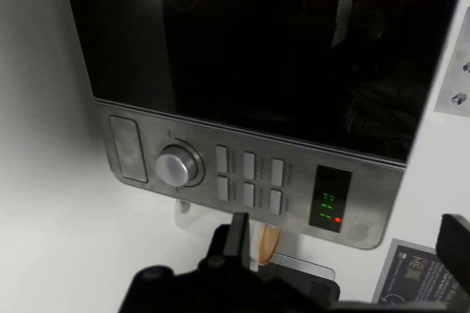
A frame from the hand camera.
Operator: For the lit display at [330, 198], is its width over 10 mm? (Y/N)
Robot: Y
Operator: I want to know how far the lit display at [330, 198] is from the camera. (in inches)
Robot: 10.2 in
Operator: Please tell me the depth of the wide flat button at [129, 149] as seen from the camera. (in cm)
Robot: 30.5 cm
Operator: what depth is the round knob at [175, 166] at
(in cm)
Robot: 28.3 cm
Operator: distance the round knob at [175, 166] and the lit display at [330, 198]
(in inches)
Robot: 4.7 in
